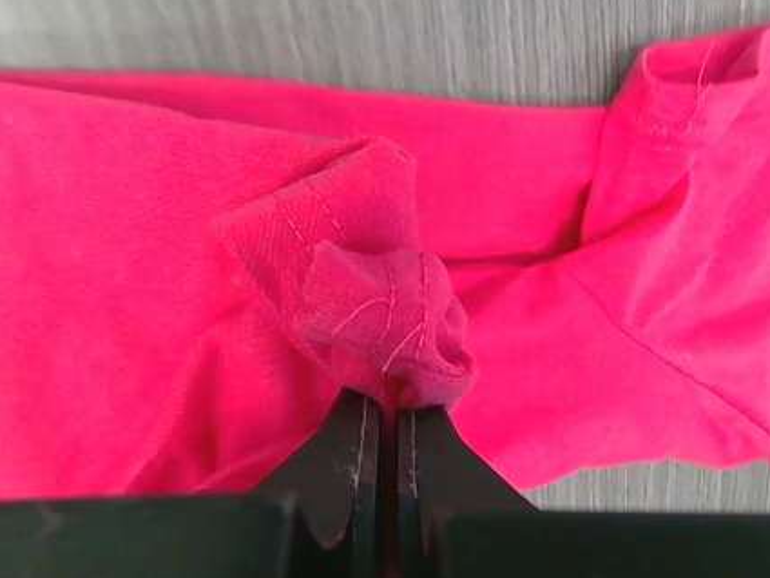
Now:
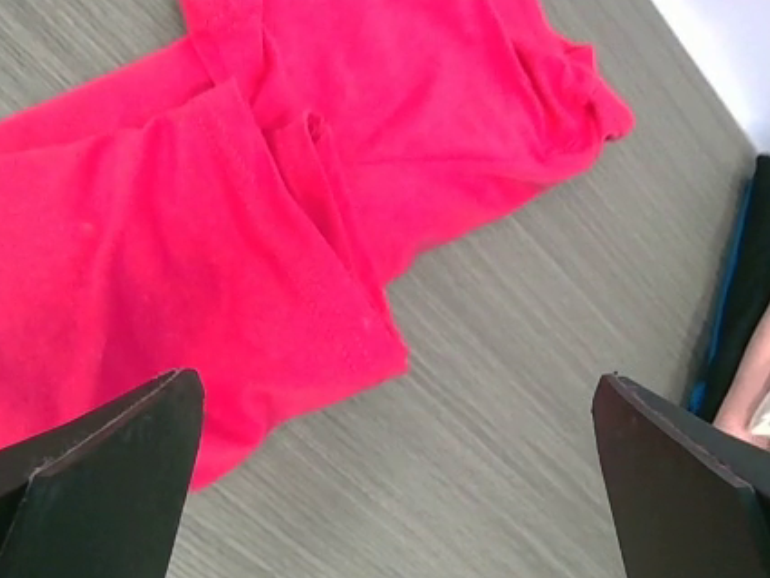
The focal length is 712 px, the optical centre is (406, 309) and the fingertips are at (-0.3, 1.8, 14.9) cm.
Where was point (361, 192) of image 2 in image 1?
[633, 383]
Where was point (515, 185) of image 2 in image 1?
[755, 454]
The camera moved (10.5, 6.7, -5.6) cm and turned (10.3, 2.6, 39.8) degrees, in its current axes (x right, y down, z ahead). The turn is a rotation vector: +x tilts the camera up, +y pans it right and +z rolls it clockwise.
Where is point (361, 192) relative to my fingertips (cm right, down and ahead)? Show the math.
In image 1: (633, 383)
Lens distortion: small
Corrected for the turn = (633, 383) rotated by (-10.3, -2.6, -39.8) degrees = (641, 349)
Shift in x = 641 - 361 = 280 px
Pixels from centre = 641 - 406 = 235 px
Depth = (focal length * move right - pixels from centre * move ahead) / shift = (712 * 10.5 - 235 * (-5.6)) / 280 = (7476 - (-1316)) / 280 = 8792 / 280 = 31.4 cm
Right of the camera = (x - centre x) * depth / focal length = (361 - 406) * 31.4 / 712 = -2.0 cm
Down from the camera = (y - centre y) * depth / focal length = (192 - 309) * 31.4 / 712 = -5.2 cm
From the fingertips = (right, down, depth) - fingertips = (-2.0, -5.2, 31.4) - (-0.3, 1.8, 14.9) = (-1.7, -7.0, 16.5) cm
Would the fingertips close on that exact spot? no
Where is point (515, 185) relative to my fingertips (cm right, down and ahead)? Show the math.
In image 1: (755, 454)
Lens distortion: small
Corrected for the turn = (755, 454) rotated by (-10.3, -2.6, -39.8) degrees = (779, 325)
Shift in x = 779 - 515 = 264 px
Pixels from centre = 779 - 406 = 373 px
Depth = (focal length * move right - pixels from centre * move ahead) / shift = (712 * 10.5 - 373 * (-5.6)) / 264 = (7476 - (-2088.8)) / 264 = 9564.8 / 264 = 36.2 cm
Right of the camera = (x - centre x) * depth / focal length = (515 - 406) * 36.2 / 712 = 5.5 cm
Down from the camera = (y - centre y) * depth / focal length = (185 - 309) * 36.2 / 712 = -6.3 cm
From the fingertips = (right, down, depth) - fingertips = (5.5, -6.3, 36.2) - (-0.3, 1.8, 14.9) = (5.8, -8.1, 21.3) cm
Would the fingertips close on that exact spot? no
